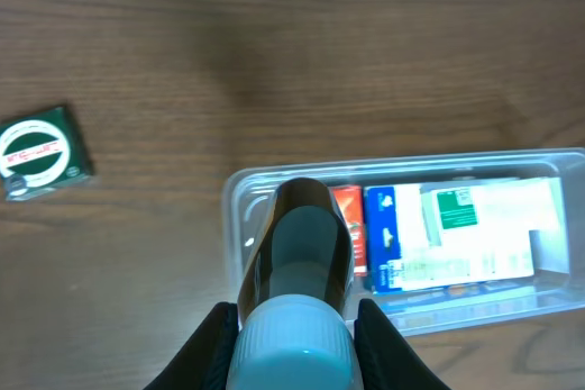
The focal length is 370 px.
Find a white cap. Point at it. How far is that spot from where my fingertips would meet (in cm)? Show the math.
Where the fingertips would meet: pixel (281, 320), depth ~ 9.5 cm
White cap: pixel (295, 357), depth ~ 7.2 cm
Ahead = object depth - fingertip depth = 7.2 - 9.5 = -2.3 cm
Right of the fingertips ~ 0.3 cm
Down from the fingertips ~ -0.1 cm
Distance = sqrt(ahead**2 + right**2 + down**2) = sqrt((-2.3)**2 + 0.3**2 + (-0.1)**2) = 2.3 cm
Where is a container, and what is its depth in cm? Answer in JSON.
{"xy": [572, 282], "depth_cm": 32.8}
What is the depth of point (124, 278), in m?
0.33
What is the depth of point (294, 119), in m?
0.37
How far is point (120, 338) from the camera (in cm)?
32.8
